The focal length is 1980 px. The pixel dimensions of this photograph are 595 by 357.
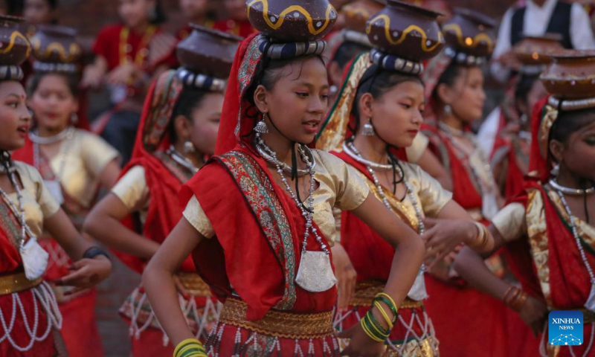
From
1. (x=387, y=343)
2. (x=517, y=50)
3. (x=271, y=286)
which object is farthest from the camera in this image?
(x=517, y=50)

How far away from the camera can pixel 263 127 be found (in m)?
6.40

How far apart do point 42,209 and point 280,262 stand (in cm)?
212

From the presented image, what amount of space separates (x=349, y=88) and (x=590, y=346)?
5.02 ft

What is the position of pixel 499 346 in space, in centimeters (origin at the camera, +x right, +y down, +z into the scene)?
(107, 89, 1047)

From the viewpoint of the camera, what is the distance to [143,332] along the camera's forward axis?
907cm

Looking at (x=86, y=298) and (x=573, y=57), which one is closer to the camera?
(x=573, y=57)

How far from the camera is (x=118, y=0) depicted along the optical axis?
75.9 ft

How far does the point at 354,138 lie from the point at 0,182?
1.56 metres

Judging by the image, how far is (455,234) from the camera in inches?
289

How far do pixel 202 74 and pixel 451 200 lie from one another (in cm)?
174

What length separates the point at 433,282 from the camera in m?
10.6

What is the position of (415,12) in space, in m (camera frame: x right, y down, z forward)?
(0.50, -0.70, 8.34)

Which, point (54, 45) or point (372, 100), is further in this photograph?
point (54, 45)

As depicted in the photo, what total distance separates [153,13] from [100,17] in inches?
191

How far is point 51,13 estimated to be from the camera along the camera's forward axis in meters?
18.0

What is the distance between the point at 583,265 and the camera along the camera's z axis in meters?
8.14

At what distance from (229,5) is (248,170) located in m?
11.9

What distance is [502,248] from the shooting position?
8680mm

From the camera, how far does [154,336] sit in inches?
354

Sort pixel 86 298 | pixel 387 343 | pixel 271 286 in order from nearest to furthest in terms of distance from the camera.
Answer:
pixel 271 286 → pixel 387 343 → pixel 86 298

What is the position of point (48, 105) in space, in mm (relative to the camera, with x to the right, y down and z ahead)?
(-1503, -443, 11961)

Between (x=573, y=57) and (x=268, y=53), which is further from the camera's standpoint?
(x=573, y=57)
